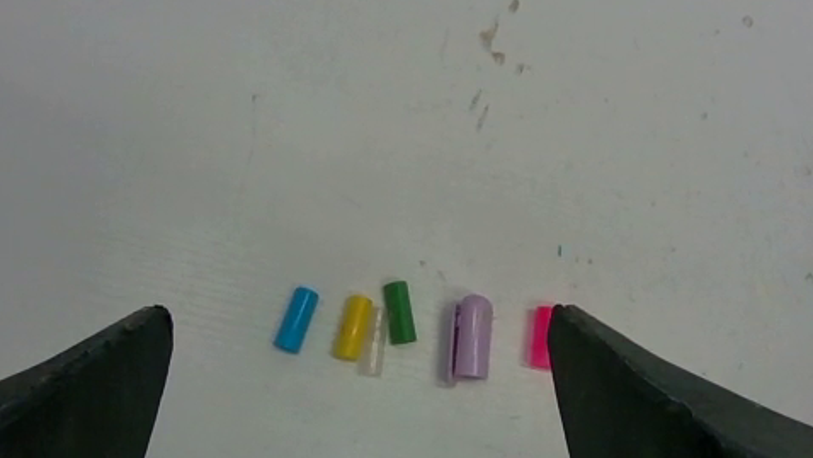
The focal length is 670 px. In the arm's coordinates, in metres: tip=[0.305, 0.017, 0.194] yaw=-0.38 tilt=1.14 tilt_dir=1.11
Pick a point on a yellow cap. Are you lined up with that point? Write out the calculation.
Yellow cap: at (354, 331)
Spot straight below the gripper: (318, 366)
Offset right in the picture ≈ 0.016 m
Offset up in the picture ≈ 0.016 m
Picture right, in the arm's axes = (cos(yaw), sin(yaw)) = (cos(-0.38), sin(-0.38)) = (0.929, -0.371)
Picture up, in the arm's axes = (-sin(yaw), cos(yaw)) = (0.371, 0.929)
Move = offset right × picture right + offset up × picture up = 0.016 × (0.929, -0.371) + 0.016 × (0.371, 0.929) = (0.021, 0.009) m
Goal = tip + move = (0.305, 0.017) + (0.021, 0.009) = (0.326, 0.026) m
Distance to move = √(0.021² + 0.009²) = 0.023 m
Lined up (within 0.02 m)? 0.023 ≥ 0.02, so no
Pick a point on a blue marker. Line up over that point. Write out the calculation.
Blue marker: at (301, 305)
Spot straight below the gripper: (318, 366)
Offset right in the picture ≈ -0.010 m
Offset up in the picture ≈ 0.027 m
Picture right, in the arm's axes = (cos(yaw), sin(yaw)) = (cos(-0.38), sin(-0.38)) = (0.929, -0.371)
Picture up, in the arm's axes = (-sin(yaw), cos(yaw)) = (0.371, 0.929)
Move = offset right × picture right + offset up × picture up = -0.010 × (0.929, -0.371) + 0.027 × (0.371, 0.929) = (0.001, 0.029) m
Goal = tip + move = (0.305, 0.017) + (0.001, 0.029) = (0.306, 0.046) m
Distance to move = √(0.001² + 0.029²) = 0.029 m
Lined up before the move (within 0.02 m)? 0.029 ≥ 0.02, so no
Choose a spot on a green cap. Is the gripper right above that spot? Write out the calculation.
Green cap: at (397, 291)
Spot straight below the gripper: (318, 366)
Offset right in the picture ≈ 0.038 m
Offset up in the picture ≈ 0.035 m
Picture right, in the arm's axes = (cos(yaw), sin(yaw)) = (cos(-0.38), sin(-0.38)) = (0.929, -0.371)
Picture up, in the arm's axes = (-sin(yaw), cos(yaw)) = (0.371, 0.929)
Move = offset right × picture right + offset up × picture up = 0.038 × (0.929, -0.371) + 0.035 × (0.371, 0.929) = (0.048, 0.018) m
Goal = tip + move = (0.305, 0.017) + (0.048, 0.018) = (0.353, 0.035) m
Distance to move = √(0.048² + 0.018²) = 0.051 m
Lined up (within 0.02 m)? 0.051 ≥ 0.02, so no
